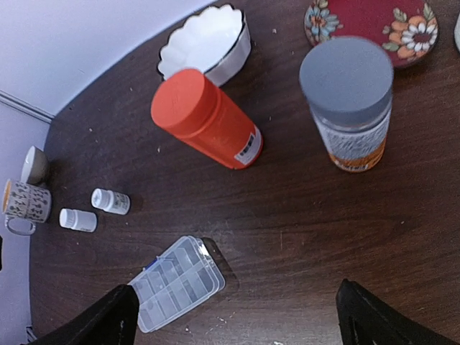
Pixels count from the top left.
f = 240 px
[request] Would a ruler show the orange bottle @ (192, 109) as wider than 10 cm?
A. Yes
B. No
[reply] B
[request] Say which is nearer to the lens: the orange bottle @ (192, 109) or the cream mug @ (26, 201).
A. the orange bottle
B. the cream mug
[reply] A
